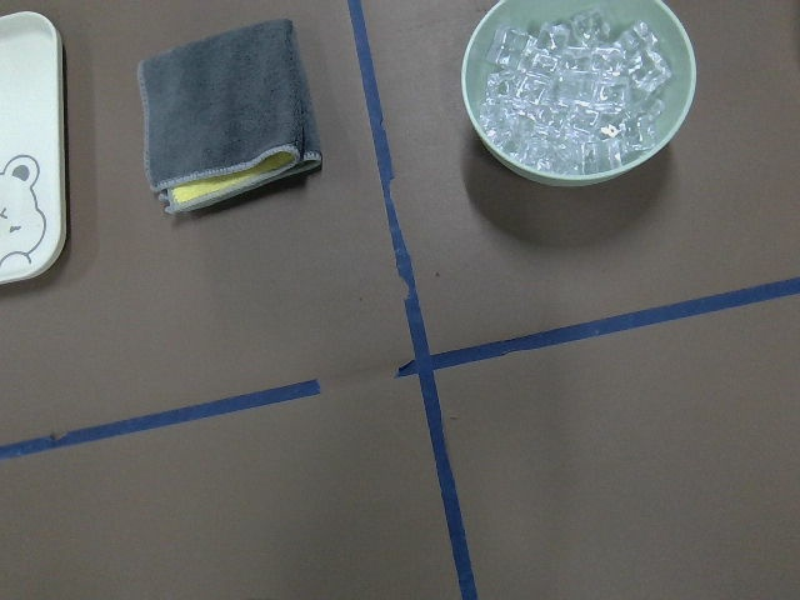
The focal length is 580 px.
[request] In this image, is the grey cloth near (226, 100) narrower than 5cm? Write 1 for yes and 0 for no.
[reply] 0
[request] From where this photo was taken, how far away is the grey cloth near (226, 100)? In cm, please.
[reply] about 41.9cm
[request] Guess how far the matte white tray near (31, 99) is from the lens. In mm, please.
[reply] about 457mm
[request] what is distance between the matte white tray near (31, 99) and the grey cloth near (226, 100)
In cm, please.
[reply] about 17.2cm
